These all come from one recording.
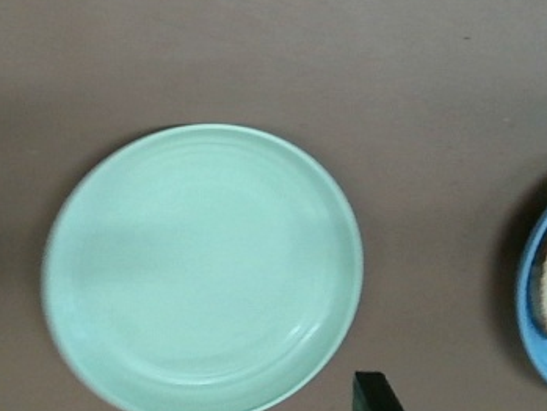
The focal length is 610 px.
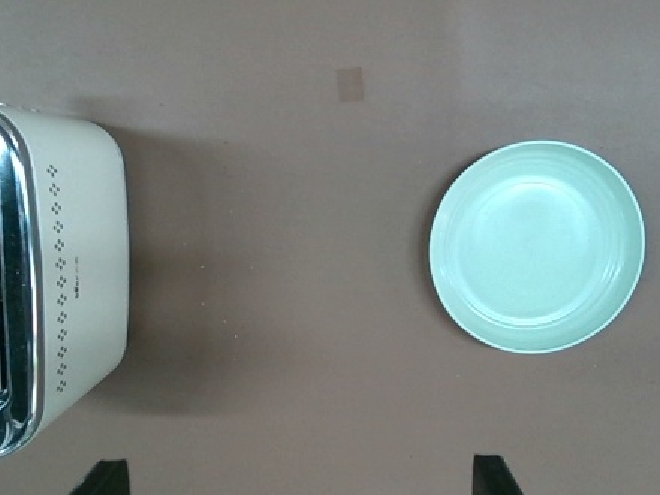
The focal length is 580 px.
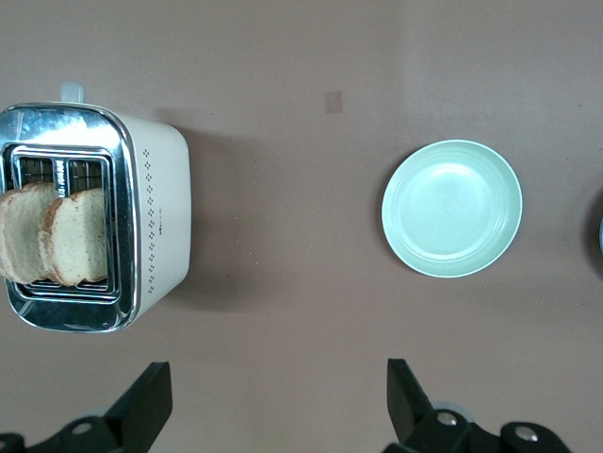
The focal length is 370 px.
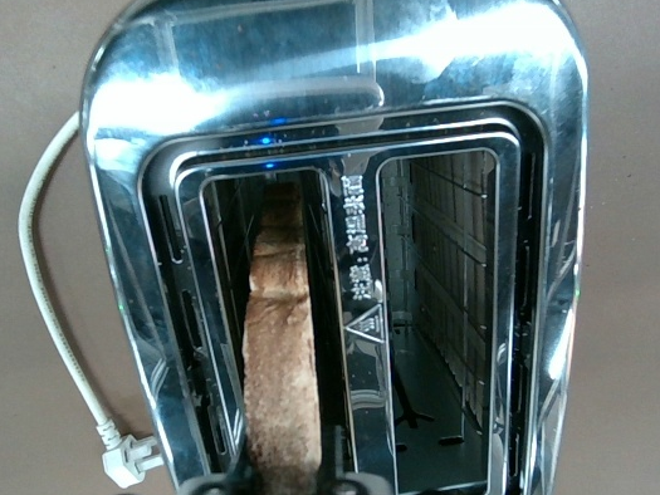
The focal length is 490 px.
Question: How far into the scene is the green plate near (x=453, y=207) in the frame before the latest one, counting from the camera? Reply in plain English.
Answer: From the lens, the green plate near (x=453, y=207) in the frame before the latest one is about 53.6 centimetres away.

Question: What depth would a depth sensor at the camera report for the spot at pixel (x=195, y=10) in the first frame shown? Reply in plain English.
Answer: Looking through the camera, the spot at pixel (x=195, y=10) in the first frame shown is about 36.2 centimetres away.

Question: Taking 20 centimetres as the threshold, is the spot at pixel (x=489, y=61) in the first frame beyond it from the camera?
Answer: Yes.

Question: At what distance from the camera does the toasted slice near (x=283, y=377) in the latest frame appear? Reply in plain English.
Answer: The toasted slice near (x=283, y=377) in the latest frame is at a depth of 13.0 centimetres.

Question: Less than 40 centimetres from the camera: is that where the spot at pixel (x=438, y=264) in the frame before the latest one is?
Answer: No.

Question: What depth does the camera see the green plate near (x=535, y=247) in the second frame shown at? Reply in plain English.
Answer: The green plate near (x=535, y=247) in the second frame shown is at a depth of 54.5 centimetres.

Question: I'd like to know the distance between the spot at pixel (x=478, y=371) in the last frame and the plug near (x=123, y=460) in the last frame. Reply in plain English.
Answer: The straight-line distance between the spot at pixel (x=478, y=371) in the last frame and the plug near (x=123, y=460) in the last frame is 29.7 centimetres.

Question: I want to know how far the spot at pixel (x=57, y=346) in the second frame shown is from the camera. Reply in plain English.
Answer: Measured from the camera, the spot at pixel (x=57, y=346) in the second frame shown is 41.5 centimetres away.

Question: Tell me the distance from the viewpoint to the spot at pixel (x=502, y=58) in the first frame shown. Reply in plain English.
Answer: The camera's distance to the spot at pixel (x=502, y=58) in the first frame shown comes out to 41.8 centimetres.

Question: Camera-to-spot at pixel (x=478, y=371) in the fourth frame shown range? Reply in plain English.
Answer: From the look of it, the spot at pixel (x=478, y=371) in the fourth frame shown is 18.4 centimetres from the camera.

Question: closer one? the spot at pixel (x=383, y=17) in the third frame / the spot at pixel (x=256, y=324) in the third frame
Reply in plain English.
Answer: Of the spot at pixel (x=383, y=17) in the third frame and the spot at pixel (x=256, y=324) in the third frame, nearest the camera position is the spot at pixel (x=383, y=17) in the third frame.

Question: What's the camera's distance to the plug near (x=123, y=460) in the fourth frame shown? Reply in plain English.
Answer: The range from the camera to the plug near (x=123, y=460) in the fourth frame shown is 35.8 centimetres.

